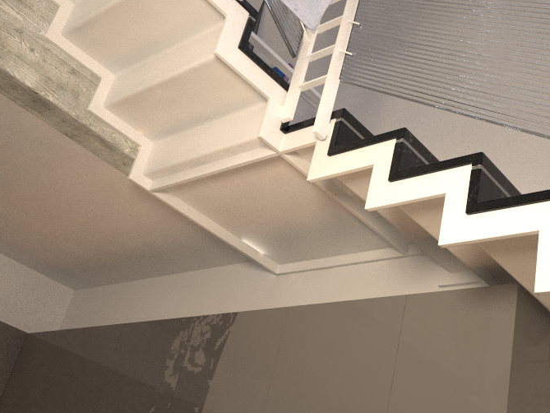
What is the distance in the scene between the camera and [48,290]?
16.9ft

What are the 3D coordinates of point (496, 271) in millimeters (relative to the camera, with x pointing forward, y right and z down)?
(2528, 782, 230)

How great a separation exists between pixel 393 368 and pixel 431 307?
0.26 meters

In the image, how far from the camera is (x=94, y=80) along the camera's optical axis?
127 inches

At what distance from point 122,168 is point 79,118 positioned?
369 millimetres

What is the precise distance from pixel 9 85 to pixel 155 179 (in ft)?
2.35

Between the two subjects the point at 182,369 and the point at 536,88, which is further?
the point at 182,369

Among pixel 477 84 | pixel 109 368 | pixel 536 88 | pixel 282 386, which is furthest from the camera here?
pixel 109 368

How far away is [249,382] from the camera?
302cm

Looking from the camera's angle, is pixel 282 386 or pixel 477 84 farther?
pixel 282 386

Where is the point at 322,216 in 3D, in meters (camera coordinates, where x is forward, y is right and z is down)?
(3.23, 0.21, 0.05)

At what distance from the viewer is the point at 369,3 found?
2.73 meters

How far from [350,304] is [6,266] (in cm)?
297

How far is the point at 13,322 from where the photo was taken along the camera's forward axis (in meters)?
4.93

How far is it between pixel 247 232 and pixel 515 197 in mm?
1866

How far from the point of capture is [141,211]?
3802 mm

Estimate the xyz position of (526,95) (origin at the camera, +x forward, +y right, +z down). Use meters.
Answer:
(1.96, 0.69, -0.31)

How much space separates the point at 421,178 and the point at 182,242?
2.13m

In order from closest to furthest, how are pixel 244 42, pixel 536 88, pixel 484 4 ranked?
pixel 536 88
pixel 484 4
pixel 244 42

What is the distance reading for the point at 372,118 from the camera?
12.9 feet

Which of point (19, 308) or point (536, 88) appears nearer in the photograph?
point (536, 88)

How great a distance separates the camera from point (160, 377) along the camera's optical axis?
11.4 ft

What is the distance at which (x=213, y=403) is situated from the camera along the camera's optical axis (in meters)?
3.11
